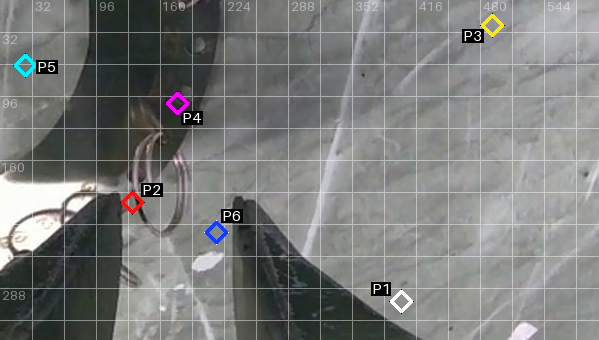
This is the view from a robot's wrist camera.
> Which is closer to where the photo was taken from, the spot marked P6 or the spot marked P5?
The spot marked P5.
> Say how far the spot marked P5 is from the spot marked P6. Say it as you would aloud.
Six centimetres.
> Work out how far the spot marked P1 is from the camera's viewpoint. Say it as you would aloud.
Twenty-one centimetres.
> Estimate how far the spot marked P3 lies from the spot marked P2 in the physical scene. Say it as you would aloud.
Nine centimetres.
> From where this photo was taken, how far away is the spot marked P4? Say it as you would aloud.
Sixteen centimetres.
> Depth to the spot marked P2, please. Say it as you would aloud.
Seventeen centimetres.
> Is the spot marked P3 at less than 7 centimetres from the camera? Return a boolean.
False
